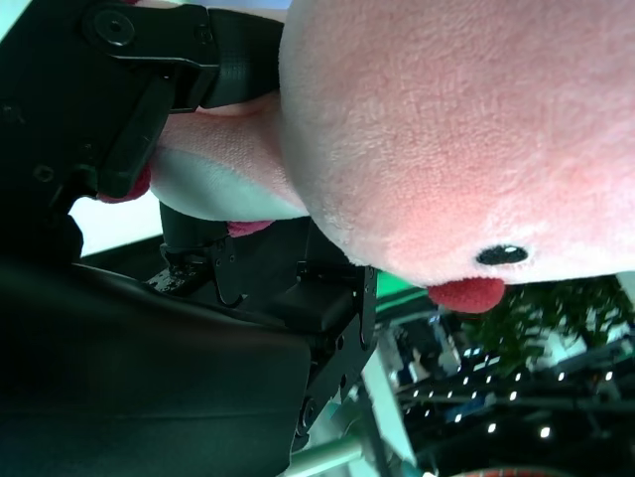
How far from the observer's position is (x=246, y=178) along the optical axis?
0.083m

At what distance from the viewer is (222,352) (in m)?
0.069

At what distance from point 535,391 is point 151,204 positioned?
3053mm

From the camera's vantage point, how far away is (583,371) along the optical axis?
8.627ft

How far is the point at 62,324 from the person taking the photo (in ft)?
0.179

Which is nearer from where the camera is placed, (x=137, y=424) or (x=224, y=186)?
(x=137, y=424)

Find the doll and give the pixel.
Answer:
(466,130)

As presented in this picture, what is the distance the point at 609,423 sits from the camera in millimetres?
2526

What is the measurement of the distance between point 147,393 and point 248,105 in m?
0.057

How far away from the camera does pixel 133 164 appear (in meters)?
0.065

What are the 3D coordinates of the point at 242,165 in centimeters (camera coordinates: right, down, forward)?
(-1.6, -1.6, 8.2)

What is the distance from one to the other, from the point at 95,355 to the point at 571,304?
2.287m

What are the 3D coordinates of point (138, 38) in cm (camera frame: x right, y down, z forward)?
(-3.0, -3.3, 6.3)

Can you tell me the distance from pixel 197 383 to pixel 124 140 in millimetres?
42

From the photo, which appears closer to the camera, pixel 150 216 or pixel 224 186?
pixel 224 186

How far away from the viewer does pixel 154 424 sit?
61 millimetres

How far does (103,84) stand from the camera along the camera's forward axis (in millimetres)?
61

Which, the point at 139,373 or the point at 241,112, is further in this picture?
the point at 241,112
